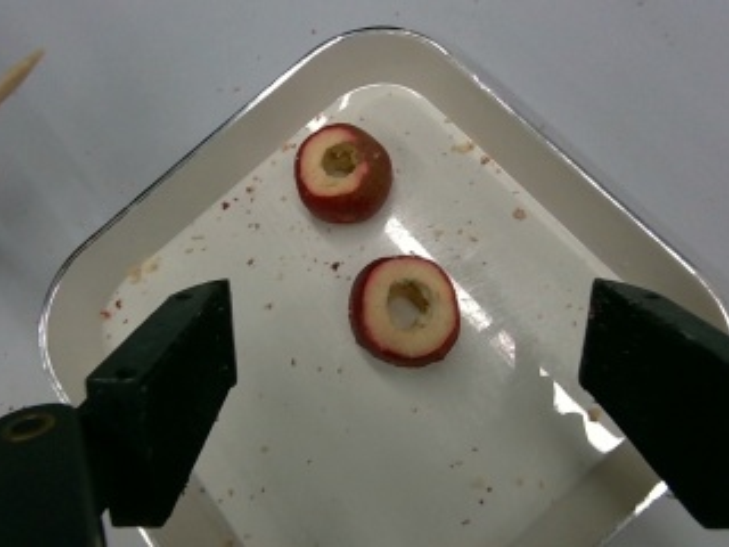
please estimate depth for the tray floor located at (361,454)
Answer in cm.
13.9

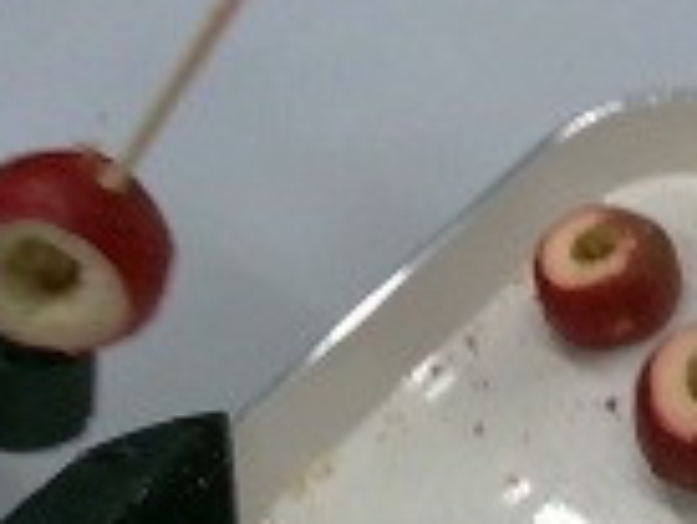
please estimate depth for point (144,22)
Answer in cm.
42.8

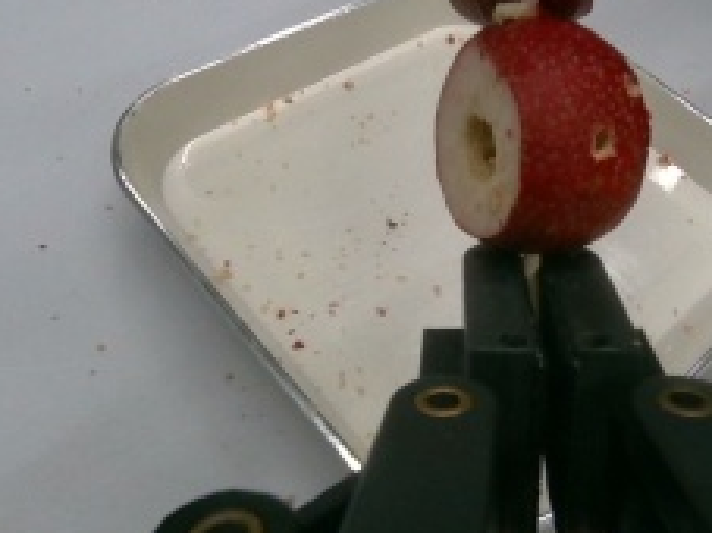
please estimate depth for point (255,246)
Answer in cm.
18.3

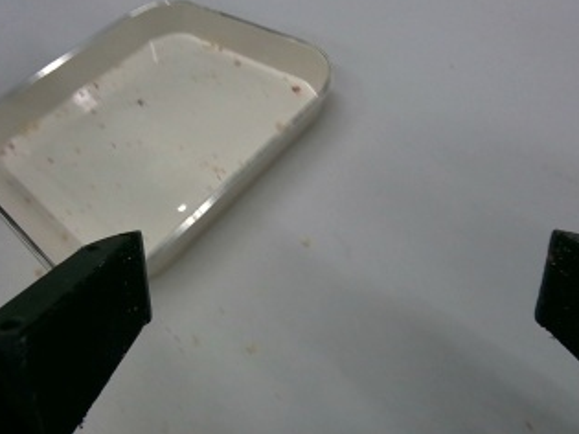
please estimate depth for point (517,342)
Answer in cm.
12.3

